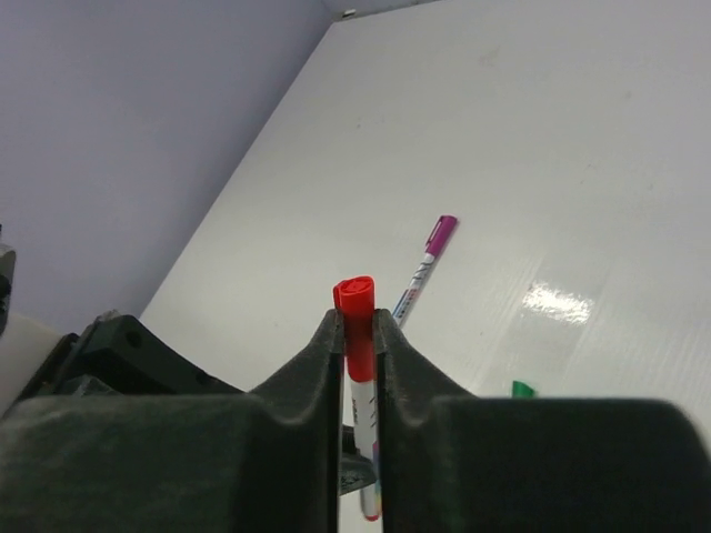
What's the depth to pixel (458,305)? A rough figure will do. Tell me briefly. The camera sees pixel (458,305) at a depth of 36 cm.
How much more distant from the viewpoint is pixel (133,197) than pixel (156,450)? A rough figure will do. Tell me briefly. Measured from the camera, pixel (133,197) sits behind pixel (156,450) by 62 cm.
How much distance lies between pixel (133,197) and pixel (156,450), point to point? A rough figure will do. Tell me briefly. Measured in 3D, the distance from pixel (133,197) to pixel (156,450) is 71 cm.
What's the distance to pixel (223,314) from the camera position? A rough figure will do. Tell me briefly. In camera coordinates, pixel (223,314) has a depth of 54 cm.
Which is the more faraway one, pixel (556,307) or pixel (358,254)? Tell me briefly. For pixel (556,307) versus pixel (358,254), the deeper object is pixel (358,254).
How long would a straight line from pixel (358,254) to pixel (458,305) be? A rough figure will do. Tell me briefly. The segment joining pixel (358,254) and pixel (458,305) has a length of 13 cm.
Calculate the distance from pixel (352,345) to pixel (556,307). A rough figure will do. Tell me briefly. Pixel (556,307) lies at a distance from pixel (352,345) of about 22 cm.
